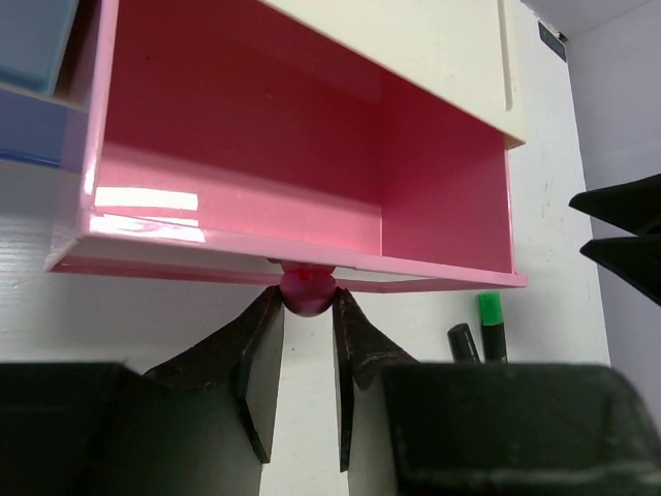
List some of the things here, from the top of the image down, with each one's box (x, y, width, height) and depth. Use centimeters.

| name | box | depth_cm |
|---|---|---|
| blue plastic container | [0, 90, 67, 78] | 14.7 |
| green and black marker | [477, 292, 30, 71] | 40.8 |

